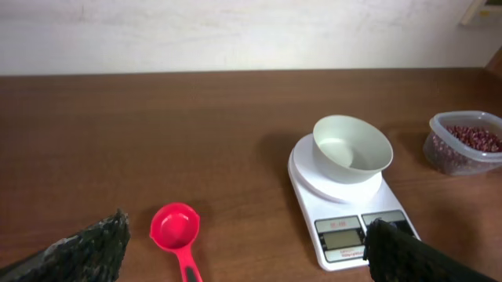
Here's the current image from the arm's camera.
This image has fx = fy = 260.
Quick one: is the scale seen at column 342, row 207 leftward of the tool tip?
no
Operator question: is the bowl seen at column 353, row 148 to the gripper's left in this view?
no
How far must you still advance to be level with the red scoop seen at column 176, row 219, in centimetres?
18.5 cm
How deep is the bowl seen at column 353, row 148 relative to the fingertips, in the gripper's pointing direction, in centimetres?
31.2 cm
